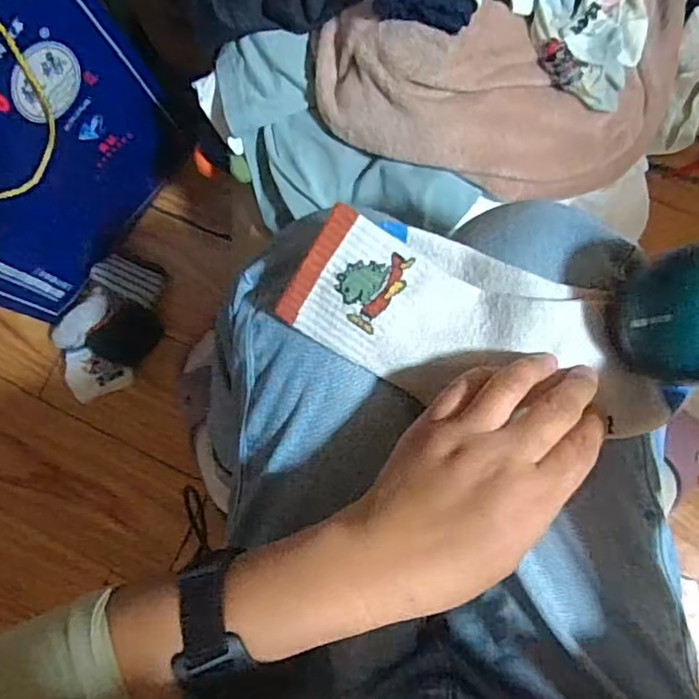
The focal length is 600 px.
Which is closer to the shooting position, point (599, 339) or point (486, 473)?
point (486, 473)

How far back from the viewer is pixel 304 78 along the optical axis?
544 millimetres

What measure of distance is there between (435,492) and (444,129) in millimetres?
327

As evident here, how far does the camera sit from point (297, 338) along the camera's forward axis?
1.150 ft

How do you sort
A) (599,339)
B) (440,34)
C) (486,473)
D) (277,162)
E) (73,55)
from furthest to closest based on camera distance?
(73,55)
(277,162)
(440,34)
(599,339)
(486,473)

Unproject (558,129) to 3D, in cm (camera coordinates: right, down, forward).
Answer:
(17.9, -18.7, 52.3)

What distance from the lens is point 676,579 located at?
0.356 m

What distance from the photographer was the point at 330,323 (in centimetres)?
33.8

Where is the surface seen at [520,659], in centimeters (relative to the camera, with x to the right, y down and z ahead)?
(10.3, 18.7, 35.5)

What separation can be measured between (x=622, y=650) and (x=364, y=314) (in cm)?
23.5

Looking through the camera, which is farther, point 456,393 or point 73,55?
point 73,55

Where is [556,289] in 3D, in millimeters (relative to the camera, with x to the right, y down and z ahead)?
(112, -32, 326)

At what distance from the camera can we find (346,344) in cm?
33.8

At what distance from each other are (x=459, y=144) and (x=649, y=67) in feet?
0.876

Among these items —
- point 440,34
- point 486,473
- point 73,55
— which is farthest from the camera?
point 73,55

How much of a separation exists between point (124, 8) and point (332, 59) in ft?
1.189

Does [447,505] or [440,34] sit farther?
[440,34]

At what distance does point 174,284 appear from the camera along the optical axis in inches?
31.61

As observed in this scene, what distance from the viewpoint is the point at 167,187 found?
2.703 ft

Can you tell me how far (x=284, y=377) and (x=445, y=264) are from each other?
0.375ft

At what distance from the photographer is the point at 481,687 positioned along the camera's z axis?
36.4cm

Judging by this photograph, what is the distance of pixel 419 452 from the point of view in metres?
0.290

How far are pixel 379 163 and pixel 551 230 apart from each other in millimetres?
221
